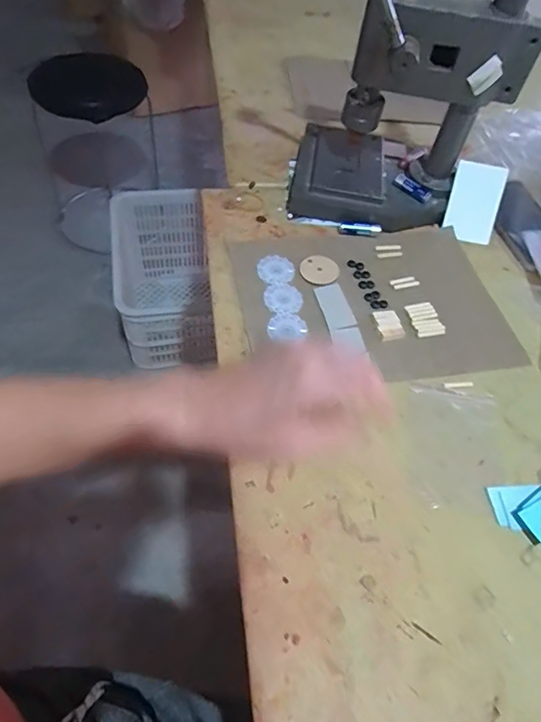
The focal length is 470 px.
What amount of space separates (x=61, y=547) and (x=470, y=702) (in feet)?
2.940

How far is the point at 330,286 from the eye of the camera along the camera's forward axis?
50.7 cm

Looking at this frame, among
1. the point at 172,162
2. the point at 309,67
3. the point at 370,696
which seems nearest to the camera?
the point at 370,696

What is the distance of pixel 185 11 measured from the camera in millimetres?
1863

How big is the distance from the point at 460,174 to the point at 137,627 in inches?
38.19

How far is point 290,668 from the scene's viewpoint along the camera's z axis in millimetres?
304

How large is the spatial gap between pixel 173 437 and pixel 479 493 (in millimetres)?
258

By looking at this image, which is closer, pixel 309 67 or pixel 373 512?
pixel 373 512

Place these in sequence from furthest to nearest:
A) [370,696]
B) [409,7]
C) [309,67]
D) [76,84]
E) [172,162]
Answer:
[172,162] > [76,84] > [309,67] > [409,7] > [370,696]

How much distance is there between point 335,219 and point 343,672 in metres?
0.458

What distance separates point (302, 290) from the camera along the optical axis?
0.500m

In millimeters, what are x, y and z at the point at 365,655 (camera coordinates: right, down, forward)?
(63, 195, 314)

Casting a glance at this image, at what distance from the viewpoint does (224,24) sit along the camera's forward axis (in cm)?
93.9

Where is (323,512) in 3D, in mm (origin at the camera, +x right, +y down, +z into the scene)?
(41, 118, 369)

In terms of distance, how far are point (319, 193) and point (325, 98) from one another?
0.276 metres

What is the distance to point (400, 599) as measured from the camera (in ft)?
1.109

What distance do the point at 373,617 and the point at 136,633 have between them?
2.552 ft

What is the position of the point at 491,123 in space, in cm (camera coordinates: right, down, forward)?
(35.1, -37.8, 75.4)

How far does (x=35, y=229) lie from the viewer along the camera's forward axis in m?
1.601

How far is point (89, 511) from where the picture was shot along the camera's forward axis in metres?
1.046

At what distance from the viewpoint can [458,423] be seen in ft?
1.411

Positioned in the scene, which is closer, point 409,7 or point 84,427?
point 84,427

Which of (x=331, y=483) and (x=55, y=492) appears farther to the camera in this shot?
(x=55, y=492)
